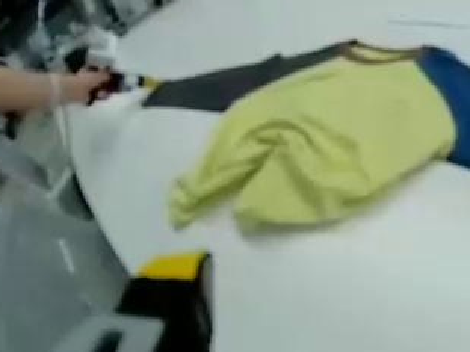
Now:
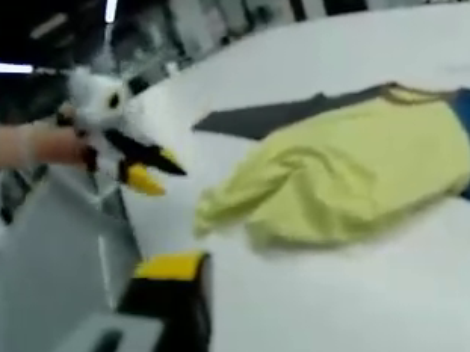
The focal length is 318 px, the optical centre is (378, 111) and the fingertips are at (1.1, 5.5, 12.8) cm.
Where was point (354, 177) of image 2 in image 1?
[337, 149]
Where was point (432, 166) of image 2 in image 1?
[414, 133]
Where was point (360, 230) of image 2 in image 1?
[352, 205]
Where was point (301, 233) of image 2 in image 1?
[294, 217]
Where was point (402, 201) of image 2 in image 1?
[393, 173]
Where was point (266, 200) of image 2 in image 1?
[249, 181]
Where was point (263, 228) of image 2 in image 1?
[251, 215]
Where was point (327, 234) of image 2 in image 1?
[320, 215]
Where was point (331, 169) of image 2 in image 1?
[312, 142]
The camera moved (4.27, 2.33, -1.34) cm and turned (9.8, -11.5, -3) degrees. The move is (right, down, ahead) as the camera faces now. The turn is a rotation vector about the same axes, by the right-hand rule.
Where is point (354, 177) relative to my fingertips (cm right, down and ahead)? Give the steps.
Same point in image 1: (337, 149)
Lens distortion: small
With the camera's turn undone = (337, 149) rotated by (-9.8, 11.5, 3) degrees = (397, 205)
Disparity in x = 397 − 354 = 43 px
Pixels from centre = 397 − 378 = 19 px
Depth = (focal length × move right − pixels from centre × move ahead) / disparity = (318 × 4.27 − 19 × (-1.34)) / 43 = (1357.86 − (-25.46)) / 43 = 1383.32 / 43 = 32.2 cm
Right of the camera ≈ -2.5 cm
Down from the camera ≈ 6.9 cm
Offset = (right, down, depth) − fingertips = (-2.5, 6.9, 32.2) − (1.1, 5.5, 12.8) = (-3.6, 1.4, 19.4) cm
Would the fingertips close on that exact spot? no
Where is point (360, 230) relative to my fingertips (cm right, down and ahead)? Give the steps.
Same point in image 1: (352, 205)
Lens distortion: small
With the camera's turn undone = (352, 205) rotated by (-9.8, 11.5, 3) degrees = (410, 268)
Disparity in x = 410 − 360 = 50 px
Pixels from centre = 410 − 378 = 32 px
Depth = (focal length × move right − pixels from centre × move ahead) / disparity = (318 × 4.27 − 32 × (-1.34)) / 50 = (1357.86 − (-42.88)) / 50 = 1400.74 / 50 = 28.0 cm
Right of the camera ≈ -1.7 cm
Down from the camera ≈ 11.1 cm
Offset = (right, down, depth) − fingertips = (-1.7, 11.1, 28.0) − (1.1, 5.5, 12.8) = (-2.8, 5.6, 15.2) cm
Would the fingertips close on that exact spot? no
